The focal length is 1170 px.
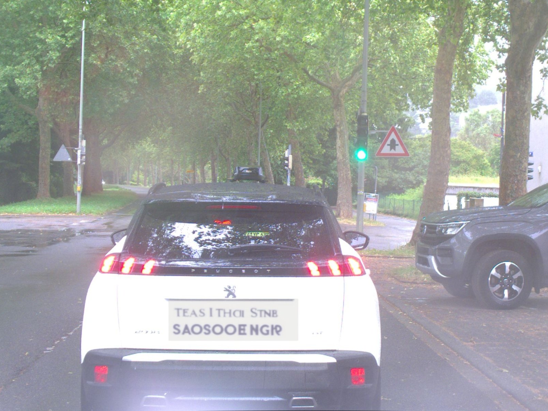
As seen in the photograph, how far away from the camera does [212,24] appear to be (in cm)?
4572

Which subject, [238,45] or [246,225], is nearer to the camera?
[246,225]

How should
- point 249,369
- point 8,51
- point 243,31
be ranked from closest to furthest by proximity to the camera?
1. point 249,369
2. point 243,31
3. point 8,51

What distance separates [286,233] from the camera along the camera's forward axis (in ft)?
20.9

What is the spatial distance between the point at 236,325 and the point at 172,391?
491 millimetres

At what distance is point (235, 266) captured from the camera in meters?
6.35

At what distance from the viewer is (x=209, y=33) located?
4553cm

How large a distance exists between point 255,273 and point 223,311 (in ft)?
0.89

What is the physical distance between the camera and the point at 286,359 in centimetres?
635

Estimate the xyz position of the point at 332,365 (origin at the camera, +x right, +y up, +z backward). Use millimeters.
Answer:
(317, -859, -6355)

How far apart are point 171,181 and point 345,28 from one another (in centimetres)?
2973

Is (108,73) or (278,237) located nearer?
(278,237)

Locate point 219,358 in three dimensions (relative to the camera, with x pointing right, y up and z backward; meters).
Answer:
(-0.30, -0.82, -6.34)

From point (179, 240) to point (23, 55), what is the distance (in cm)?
5105

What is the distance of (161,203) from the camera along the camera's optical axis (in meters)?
6.40

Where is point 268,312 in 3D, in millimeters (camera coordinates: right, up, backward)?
(-31, -577, -6349)

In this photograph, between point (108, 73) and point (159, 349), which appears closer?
point (159, 349)

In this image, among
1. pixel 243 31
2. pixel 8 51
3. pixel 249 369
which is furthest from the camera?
pixel 8 51

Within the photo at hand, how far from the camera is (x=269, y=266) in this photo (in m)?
6.35

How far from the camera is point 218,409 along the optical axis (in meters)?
6.28

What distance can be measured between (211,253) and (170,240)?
27 cm

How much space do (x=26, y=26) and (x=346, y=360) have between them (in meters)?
59.1

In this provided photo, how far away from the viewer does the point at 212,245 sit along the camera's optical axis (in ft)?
21.4
